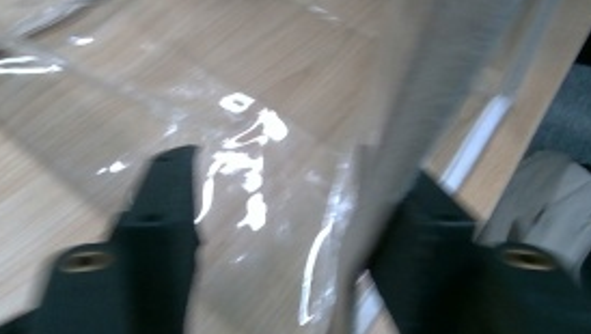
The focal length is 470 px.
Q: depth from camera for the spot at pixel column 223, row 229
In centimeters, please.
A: 20.0 cm
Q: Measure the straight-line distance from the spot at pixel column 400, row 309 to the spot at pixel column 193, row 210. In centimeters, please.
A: 4.4 cm
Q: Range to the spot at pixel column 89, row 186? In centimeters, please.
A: 20.5 cm
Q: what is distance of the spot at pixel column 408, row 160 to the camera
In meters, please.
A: 0.087 m
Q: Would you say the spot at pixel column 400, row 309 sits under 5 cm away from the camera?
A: nope
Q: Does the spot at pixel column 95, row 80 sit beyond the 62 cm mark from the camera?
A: nope
